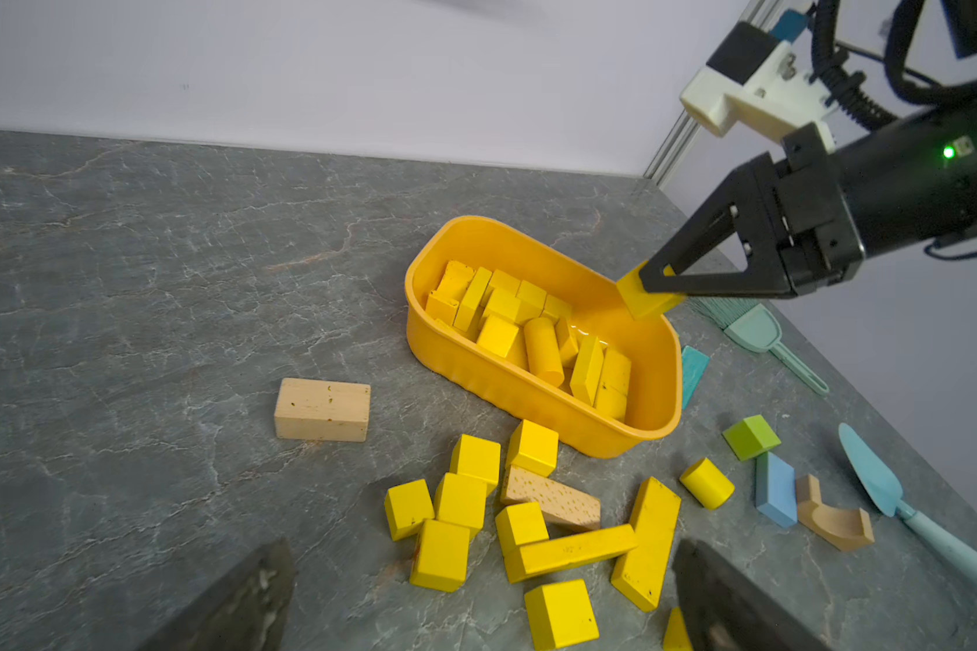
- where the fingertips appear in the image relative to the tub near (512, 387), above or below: below
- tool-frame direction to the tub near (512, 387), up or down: down
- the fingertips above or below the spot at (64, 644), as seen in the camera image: above
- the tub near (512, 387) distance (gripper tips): 0.211 m
